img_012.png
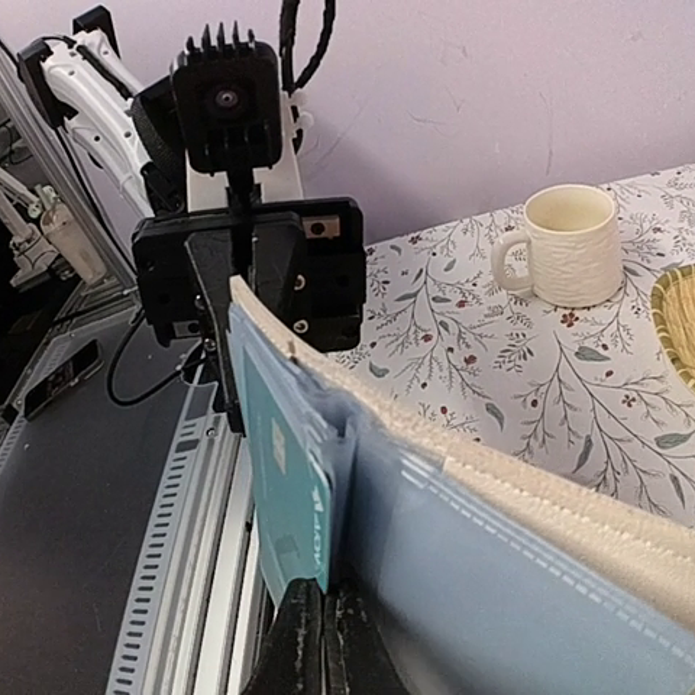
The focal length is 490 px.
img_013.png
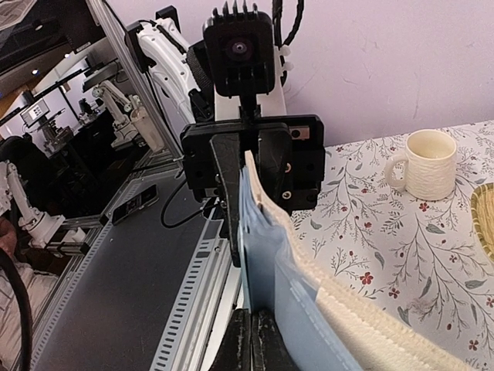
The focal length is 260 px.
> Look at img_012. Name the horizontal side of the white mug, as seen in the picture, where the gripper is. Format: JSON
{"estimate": "left"}
